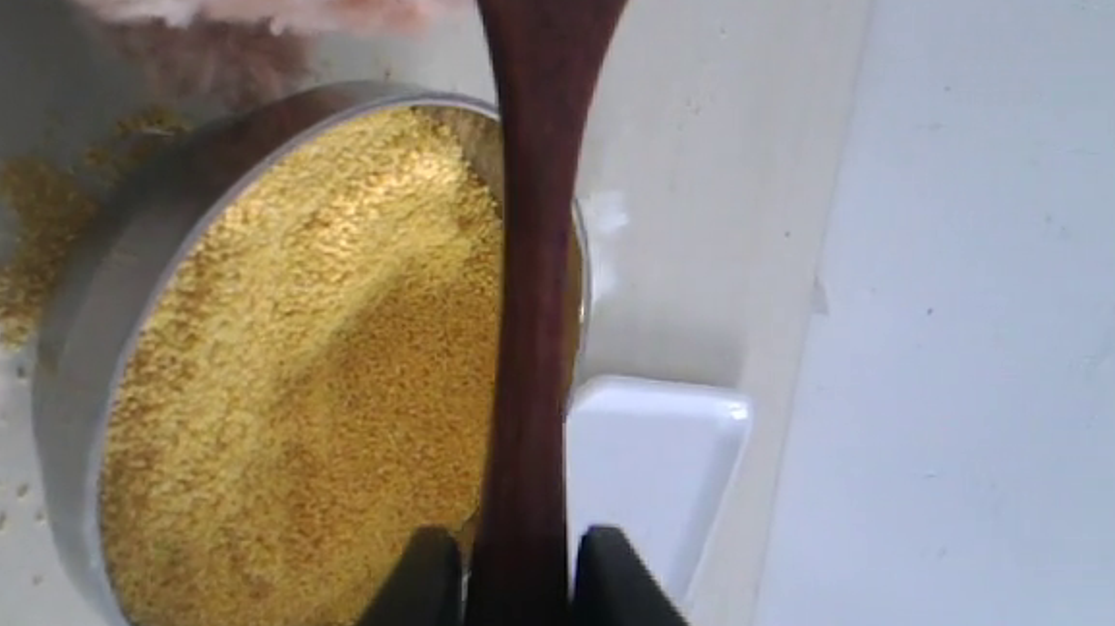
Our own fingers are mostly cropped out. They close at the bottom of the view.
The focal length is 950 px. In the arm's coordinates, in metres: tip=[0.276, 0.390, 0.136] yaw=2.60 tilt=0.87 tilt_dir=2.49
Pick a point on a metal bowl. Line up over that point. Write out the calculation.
Metal bowl: at (72, 366)
Going straight down, the gripper lands at: (63, 334)
Offset right in the picture ≈ -0.008 m
Offset up in the picture ≈ 0.004 m
Picture right, in the arm's axes = (cos(yaw), sin(yaw)) = (cos(2.60), sin(2.60)) = (-0.857, 0.516)
Picture up, in the arm's axes = (-sin(yaw), cos(yaw)) = (-0.516, -0.857)
Move = offset right * picture right + offset up * picture up = -0.008 * (-0.857, 0.516) + 0.004 * (-0.516, -0.857) = (0.005, -0.008) m
Target = tip + move = (0.276, 0.390) + (0.005, -0.008) = (0.281, 0.382) m
Length of the move = sqrt(0.005^2 + (-0.008)^2) = 0.009 m
Lined up to begin with (within 0.02 m)? 0.009 < 0.02, so yes
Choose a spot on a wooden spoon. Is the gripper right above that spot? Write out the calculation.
Wooden spoon: at (530, 306)
Going straight down, the gripper lands at: (63, 334)
Offset right in the picture ≈ 0.000 m
Offset up in the picture ≈ 0.040 m
Picture right, in the arm's axes = (cos(yaw), sin(yaw)) = (cos(2.60), sin(2.60)) = (-0.857, 0.516)
Picture up, in the arm's axes = (-sin(yaw), cos(yaw)) = (-0.516, -0.857)
Move = offset right * picture right + offset up * picture up = 0.000 * (-0.857, 0.516) + 0.040 * (-0.516, -0.857) = (-0.021, -0.034) m
Target = tip + move = (0.276, 0.390) + (-0.021, -0.034) = (0.255, 0.356) m
Length of the move = sqrt((-0.021)^2 + (-0.034)^2) = 0.040 m
Lined up (within 0.02 m)? 0.040 >= 0.02, so no
